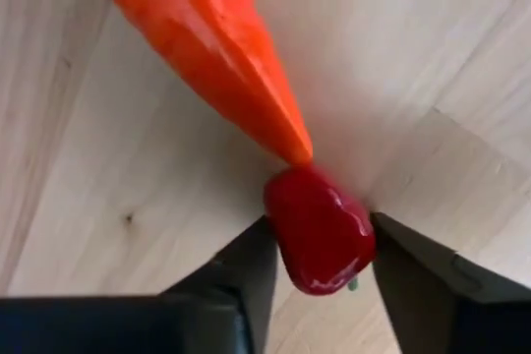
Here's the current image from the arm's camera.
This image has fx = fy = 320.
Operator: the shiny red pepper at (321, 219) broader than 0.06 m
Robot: No
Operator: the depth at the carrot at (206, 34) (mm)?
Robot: 66 mm.
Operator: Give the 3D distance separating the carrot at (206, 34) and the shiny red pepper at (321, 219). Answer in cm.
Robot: Estimated: 5.0 cm.
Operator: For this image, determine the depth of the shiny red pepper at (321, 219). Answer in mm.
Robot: About 81 mm from the camera.
